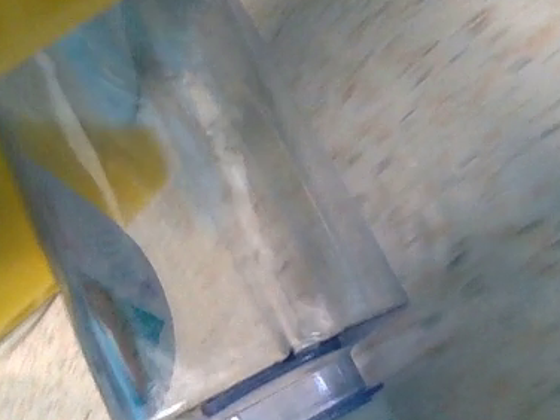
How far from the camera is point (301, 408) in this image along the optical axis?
0.09m

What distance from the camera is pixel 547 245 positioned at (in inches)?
3.99

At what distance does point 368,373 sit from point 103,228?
0.198 feet

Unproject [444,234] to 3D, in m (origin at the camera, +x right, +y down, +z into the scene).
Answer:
(0.034, 0.005, 0.118)

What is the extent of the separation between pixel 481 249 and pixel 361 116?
53mm

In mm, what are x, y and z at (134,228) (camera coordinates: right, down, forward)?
(-25, 3, 102)

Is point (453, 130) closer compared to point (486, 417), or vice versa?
point (486, 417)

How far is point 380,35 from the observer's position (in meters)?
0.16

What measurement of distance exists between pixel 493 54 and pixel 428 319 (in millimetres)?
59

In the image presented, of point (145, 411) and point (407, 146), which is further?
point (407, 146)

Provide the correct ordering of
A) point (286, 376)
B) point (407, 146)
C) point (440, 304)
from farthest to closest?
point (407, 146) → point (440, 304) → point (286, 376)

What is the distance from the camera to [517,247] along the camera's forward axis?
10.5 cm

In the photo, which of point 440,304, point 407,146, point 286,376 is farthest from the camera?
point 407,146

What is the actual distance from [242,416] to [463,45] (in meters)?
0.10

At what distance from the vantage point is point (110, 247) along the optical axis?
102 mm

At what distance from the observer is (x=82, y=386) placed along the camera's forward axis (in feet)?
0.68

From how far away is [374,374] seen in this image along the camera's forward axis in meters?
0.12

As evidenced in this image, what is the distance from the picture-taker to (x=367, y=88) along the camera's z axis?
0.15 metres

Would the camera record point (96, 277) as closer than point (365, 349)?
Yes

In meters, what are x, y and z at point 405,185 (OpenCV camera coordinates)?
(0.028, -0.005, 0.131)

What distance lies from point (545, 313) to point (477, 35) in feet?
0.22

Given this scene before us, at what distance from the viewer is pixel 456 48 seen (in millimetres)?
135
